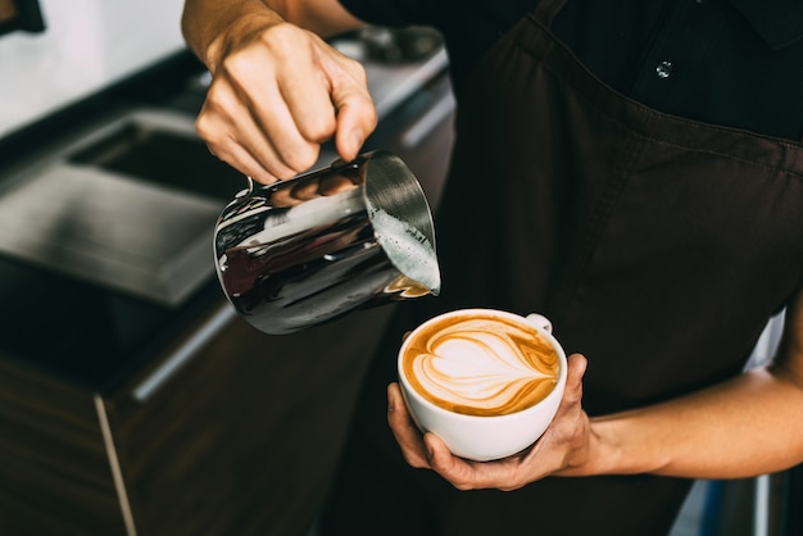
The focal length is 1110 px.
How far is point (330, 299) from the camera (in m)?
0.65
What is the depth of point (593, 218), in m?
0.80
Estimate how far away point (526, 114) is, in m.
0.82
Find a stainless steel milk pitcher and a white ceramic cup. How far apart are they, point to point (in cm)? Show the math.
Stainless steel milk pitcher: at (327, 244), depth ≈ 62.3 cm
White ceramic cup: at (486, 426), depth ≈ 65.1 cm
Difference in the image plane ≈ 14.0 cm
Depth difference = 65.1 − 62.3 = 2.8 cm
Distance = √(difference in the image plane² + depth difference²) = √(14.0² + 2.8²) = 14.3 cm
